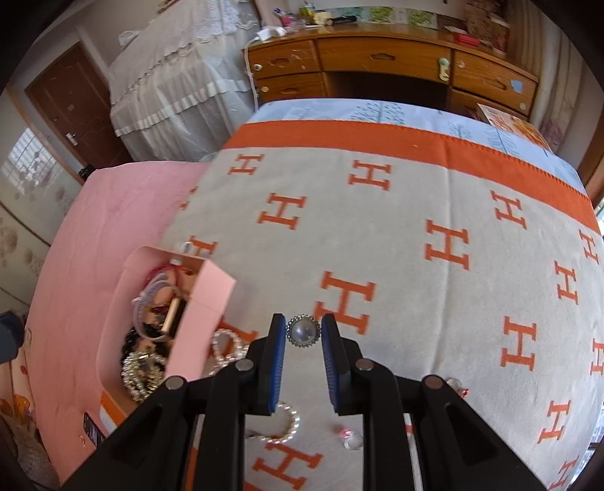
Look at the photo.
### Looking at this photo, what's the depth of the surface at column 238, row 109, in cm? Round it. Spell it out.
ninety-three centimetres

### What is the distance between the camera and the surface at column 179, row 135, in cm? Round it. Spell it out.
one hundred fourteen centimetres

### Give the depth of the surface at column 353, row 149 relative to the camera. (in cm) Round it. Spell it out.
twenty-six centimetres

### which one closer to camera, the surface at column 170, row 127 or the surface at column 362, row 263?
the surface at column 362, row 263

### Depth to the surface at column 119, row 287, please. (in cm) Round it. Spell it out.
twenty centimetres

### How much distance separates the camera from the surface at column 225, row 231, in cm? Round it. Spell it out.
twenty-five centimetres

